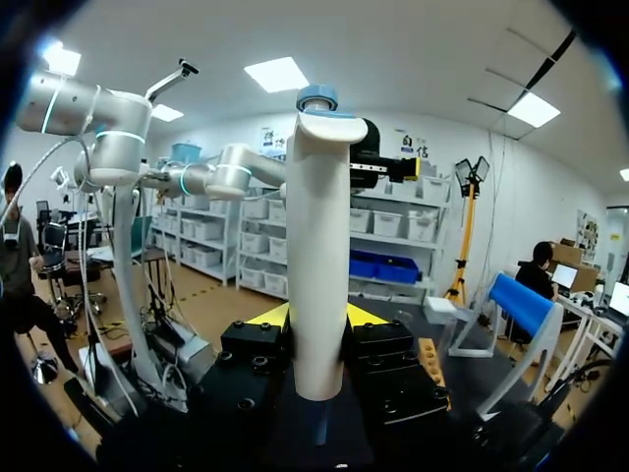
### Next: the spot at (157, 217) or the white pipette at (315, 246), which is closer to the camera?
the white pipette at (315, 246)

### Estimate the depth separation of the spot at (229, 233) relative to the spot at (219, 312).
85 cm

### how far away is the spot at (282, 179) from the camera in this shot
70 cm

